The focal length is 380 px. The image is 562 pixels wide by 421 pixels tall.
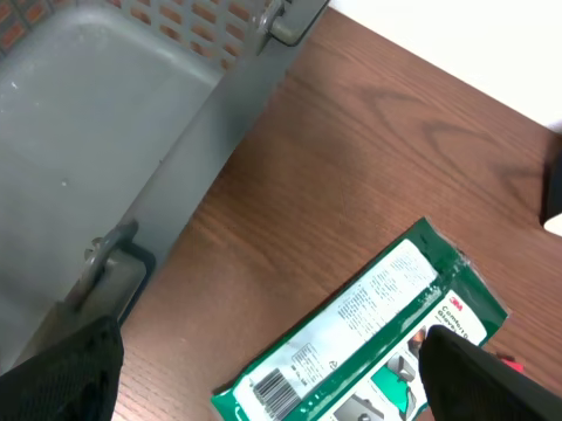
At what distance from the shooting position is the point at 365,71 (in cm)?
49.0

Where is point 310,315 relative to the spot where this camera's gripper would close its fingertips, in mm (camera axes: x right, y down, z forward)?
(34, 71, 286)

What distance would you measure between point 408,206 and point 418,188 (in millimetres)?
28

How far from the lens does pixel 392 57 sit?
0.506m

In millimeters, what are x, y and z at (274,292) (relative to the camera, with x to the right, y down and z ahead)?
(-7, 83, 383)

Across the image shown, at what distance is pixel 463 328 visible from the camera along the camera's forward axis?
1.299 feet

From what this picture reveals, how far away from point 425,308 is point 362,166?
0.169 meters

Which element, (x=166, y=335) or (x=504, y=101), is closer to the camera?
(x=166, y=335)

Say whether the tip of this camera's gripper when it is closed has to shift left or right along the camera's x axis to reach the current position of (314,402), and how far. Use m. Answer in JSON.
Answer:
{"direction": "right", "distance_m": 0.035}

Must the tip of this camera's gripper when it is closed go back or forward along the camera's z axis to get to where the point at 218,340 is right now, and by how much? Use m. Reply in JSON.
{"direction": "forward", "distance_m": 0.263}

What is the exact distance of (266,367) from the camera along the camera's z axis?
1.154 feet

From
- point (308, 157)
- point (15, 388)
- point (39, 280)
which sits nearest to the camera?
point (15, 388)

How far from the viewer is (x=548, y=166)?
51.0 cm

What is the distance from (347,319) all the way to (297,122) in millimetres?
227

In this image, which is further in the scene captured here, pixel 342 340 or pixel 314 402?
pixel 342 340

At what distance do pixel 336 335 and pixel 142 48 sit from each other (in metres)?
0.363

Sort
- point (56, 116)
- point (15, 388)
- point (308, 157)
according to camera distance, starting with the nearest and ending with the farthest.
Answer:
point (15, 388) < point (56, 116) < point (308, 157)

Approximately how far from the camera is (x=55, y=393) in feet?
0.233

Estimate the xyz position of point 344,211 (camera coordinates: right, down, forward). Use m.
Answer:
(0.070, 0.001, 0.426)

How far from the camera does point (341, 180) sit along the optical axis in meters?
0.436

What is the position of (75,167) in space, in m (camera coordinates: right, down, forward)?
(-0.199, -0.041, 0.360)

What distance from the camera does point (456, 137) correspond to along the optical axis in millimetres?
490

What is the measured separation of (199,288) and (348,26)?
38.7cm

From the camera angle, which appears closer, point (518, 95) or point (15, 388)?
point (15, 388)

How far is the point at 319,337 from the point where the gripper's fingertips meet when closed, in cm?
29.2

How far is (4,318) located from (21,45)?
264mm

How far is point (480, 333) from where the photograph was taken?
40.2 cm
